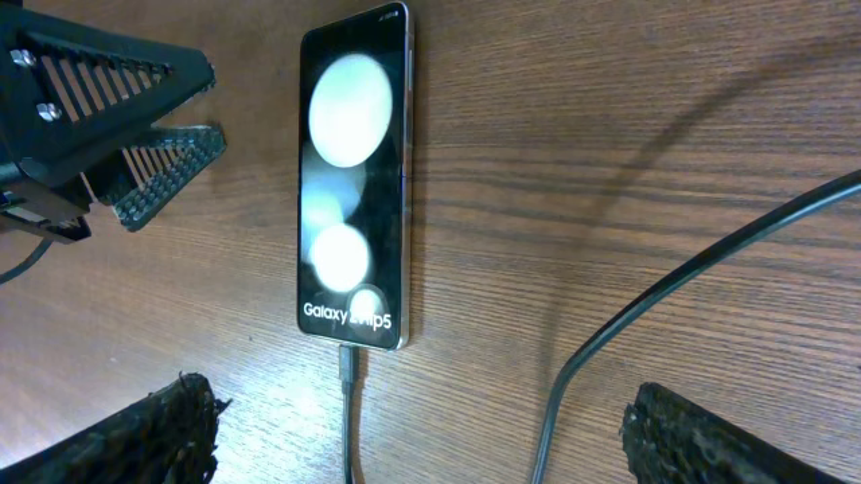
Left or right of the gripper: the phone at [357, 51]?
A) left
B) right
Answer: A
How far ahead of your fingertips is the phone at [357, 51], counting only the way the gripper faces?
A) 8.2 cm
B) 16.3 cm
Answer: B
